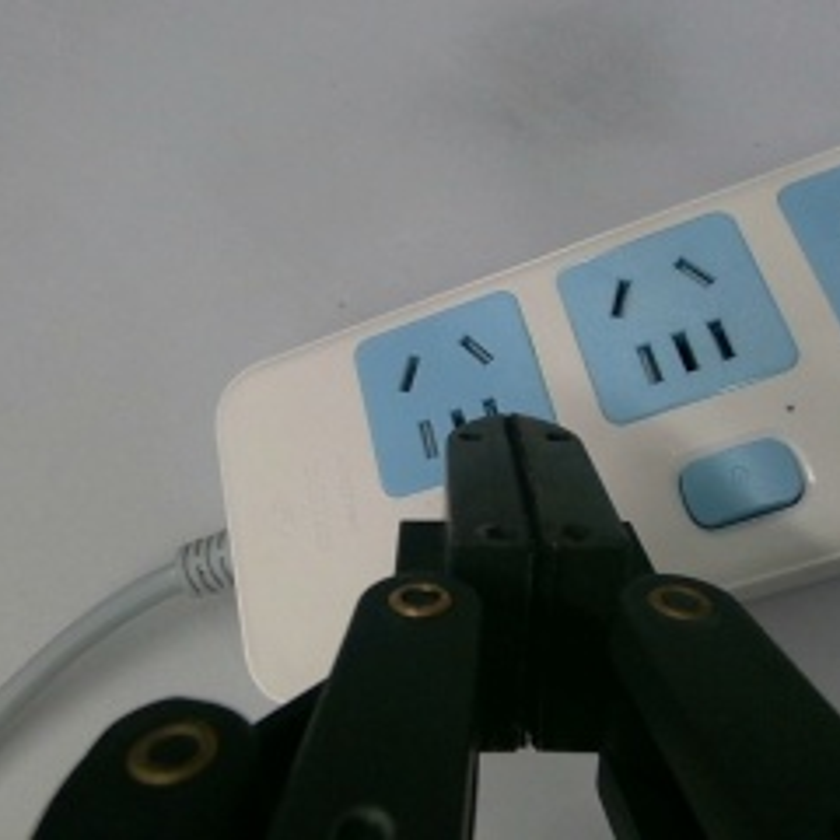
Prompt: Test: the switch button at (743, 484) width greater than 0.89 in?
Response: Nope

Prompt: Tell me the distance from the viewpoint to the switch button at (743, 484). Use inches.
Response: ~5 in

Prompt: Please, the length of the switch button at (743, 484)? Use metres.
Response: ~0.02 m

